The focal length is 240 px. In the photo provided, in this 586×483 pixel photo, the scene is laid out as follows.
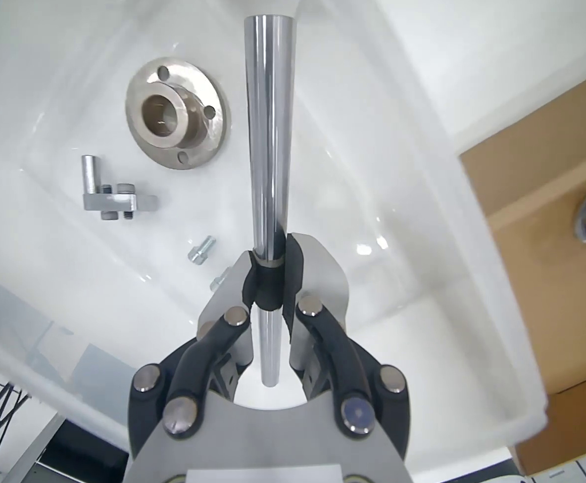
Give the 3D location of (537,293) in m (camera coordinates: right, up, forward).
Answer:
(0.199, -0.043, 0.191)

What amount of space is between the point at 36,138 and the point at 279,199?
18.7 centimetres

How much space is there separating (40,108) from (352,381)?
0.767 ft

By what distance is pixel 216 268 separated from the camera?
19.1 centimetres

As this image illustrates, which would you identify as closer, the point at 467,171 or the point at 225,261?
the point at 467,171

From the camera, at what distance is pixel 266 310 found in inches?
5.05

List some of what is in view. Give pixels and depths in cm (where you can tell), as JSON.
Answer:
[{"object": "polished steel rod", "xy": [267, 144], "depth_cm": 8.4}, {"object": "clear plastic bin", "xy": [431, 144]}, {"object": "loose bolt", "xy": [201, 249], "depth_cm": 18.2}, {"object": "round flange", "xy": [175, 120]}]

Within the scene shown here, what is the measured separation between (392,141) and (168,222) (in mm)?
166

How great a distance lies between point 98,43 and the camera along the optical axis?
4.81 inches

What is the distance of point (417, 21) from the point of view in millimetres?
120

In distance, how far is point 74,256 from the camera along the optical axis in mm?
186

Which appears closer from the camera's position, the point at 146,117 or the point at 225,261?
the point at 146,117

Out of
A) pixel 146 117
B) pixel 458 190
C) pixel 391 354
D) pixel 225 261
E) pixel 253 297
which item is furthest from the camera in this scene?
pixel 391 354

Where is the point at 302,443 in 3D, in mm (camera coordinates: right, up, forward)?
(2, -45, 52)

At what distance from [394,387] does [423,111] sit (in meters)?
0.147

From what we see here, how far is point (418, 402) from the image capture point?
0.259m

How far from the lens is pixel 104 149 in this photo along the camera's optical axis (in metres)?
0.150

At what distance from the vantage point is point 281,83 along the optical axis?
2.98 inches
